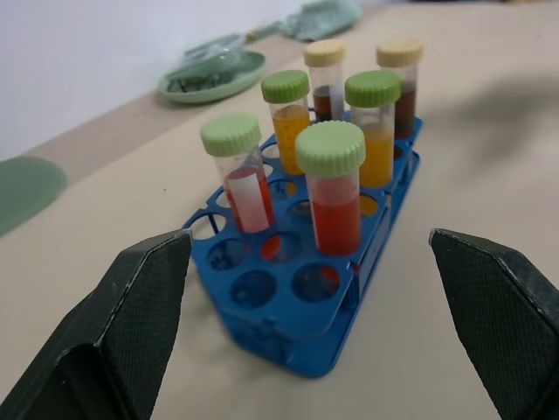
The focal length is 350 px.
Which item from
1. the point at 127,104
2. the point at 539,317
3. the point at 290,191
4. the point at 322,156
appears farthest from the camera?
the point at 127,104

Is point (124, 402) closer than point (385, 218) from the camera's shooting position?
Yes

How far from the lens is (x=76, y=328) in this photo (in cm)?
5.9

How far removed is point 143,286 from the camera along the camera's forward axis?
7.1 cm

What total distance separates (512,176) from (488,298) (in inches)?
10.52

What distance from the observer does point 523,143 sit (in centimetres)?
32.2

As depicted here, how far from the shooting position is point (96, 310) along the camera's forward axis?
6.2 cm

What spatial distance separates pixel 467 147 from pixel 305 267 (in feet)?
0.770

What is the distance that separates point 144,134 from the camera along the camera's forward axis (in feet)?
1.701

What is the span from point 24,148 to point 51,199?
20.4 centimetres

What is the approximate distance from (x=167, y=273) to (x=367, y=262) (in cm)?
15.5

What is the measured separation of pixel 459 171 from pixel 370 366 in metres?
0.202

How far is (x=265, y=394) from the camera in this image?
0.628 feet

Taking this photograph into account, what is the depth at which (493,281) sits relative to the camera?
7.3cm

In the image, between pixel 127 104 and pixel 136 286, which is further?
pixel 127 104

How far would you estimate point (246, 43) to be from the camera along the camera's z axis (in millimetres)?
584

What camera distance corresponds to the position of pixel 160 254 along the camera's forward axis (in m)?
0.081

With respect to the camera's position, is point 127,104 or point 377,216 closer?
point 377,216

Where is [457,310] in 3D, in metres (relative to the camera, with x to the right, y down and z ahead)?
(0.046, 0.026, 0.088)

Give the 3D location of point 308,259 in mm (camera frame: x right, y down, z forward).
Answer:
(17, 28, 201)

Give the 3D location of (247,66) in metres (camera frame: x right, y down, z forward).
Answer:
(-0.056, -0.256, 0.603)

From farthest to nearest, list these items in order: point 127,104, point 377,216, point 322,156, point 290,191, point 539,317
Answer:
1. point 127,104
2. point 290,191
3. point 377,216
4. point 322,156
5. point 539,317

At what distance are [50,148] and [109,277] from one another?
0.595m
